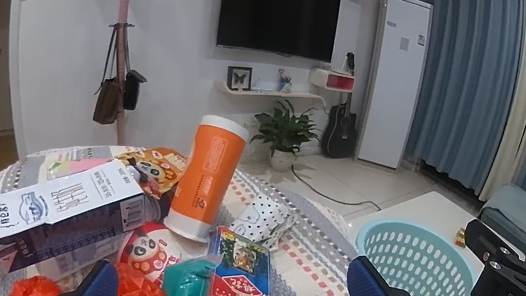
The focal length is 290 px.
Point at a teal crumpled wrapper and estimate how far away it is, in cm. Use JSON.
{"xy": [187, 289], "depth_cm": 18.9}
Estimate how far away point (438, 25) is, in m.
1.986
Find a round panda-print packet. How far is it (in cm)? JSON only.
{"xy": [150, 252], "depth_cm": 23.3}
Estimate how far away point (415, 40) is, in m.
1.974
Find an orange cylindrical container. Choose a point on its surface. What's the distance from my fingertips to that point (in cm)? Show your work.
Where the fingertips would meet: pixel (233, 257), depth: about 13.1 cm
Orange cylindrical container: pixel (208, 181), depth: about 25.9 cm
Forward = object depth - fingertip depth = 25.9 - 13.1 = 12.8 cm
Right of the fingertips: about -2.2 cm
Down from the fingertips: about -3.5 cm
Total distance = sqrt(forward^2 + right^2 + down^2) = sqrt(12.8^2 + (-2.2)^2 + (-3.5)^2) = 13.5 cm
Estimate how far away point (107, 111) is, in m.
1.388
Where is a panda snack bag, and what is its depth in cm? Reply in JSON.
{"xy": [159, 172], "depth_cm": 33.1}
